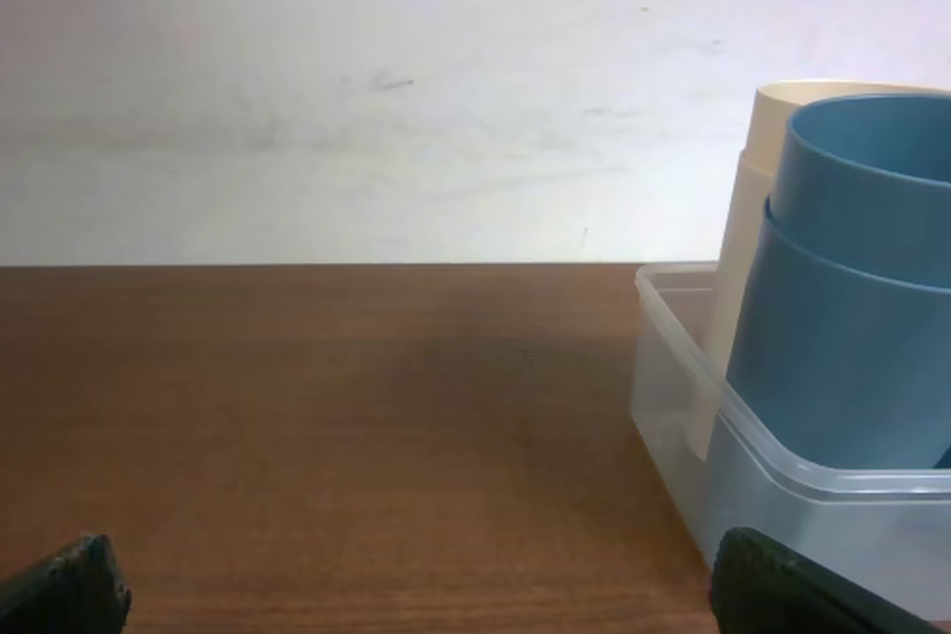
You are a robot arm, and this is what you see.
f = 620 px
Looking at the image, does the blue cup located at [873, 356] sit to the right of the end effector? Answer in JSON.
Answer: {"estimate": true}
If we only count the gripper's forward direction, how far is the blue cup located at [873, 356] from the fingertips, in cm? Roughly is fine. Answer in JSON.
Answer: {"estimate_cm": 10}
